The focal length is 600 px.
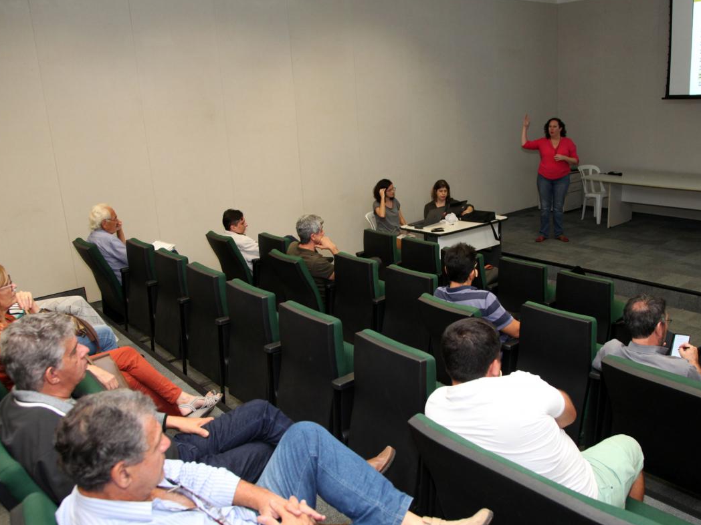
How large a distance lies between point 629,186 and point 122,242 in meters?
7.05

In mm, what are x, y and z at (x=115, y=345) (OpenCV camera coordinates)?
(-1433, 512, 3783)

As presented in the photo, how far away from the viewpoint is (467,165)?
907cm

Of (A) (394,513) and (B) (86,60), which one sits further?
(B) (86,60)

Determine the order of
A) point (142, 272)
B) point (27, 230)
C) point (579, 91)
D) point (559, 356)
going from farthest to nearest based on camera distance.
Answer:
1. point (579, 91)
2. point (27, 230)
3. point (142, 272)
4. point (559, 356)

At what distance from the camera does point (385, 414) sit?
256cm

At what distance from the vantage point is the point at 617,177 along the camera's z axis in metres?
8.43

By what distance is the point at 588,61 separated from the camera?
30.8 feet

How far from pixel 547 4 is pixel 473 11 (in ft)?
5.60

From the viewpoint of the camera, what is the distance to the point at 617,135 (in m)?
9.22

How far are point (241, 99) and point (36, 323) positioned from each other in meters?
5.03

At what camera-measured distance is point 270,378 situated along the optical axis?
330cm

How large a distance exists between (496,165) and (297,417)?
23.7 feet

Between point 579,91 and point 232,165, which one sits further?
point 579,91

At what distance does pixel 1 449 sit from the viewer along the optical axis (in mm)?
1876

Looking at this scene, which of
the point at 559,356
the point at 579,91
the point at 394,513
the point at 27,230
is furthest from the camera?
the point at 579,91

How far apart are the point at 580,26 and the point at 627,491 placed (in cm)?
908

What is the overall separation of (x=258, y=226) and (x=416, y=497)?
204 inches

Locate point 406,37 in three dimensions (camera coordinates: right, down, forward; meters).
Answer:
(0.76, -3.02, 8.06)

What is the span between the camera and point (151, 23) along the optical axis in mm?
6197

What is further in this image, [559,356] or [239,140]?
[239,140]

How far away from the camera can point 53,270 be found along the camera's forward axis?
6.11 m

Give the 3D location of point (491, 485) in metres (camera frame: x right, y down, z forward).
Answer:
(0.39, 0.62, 1.65)
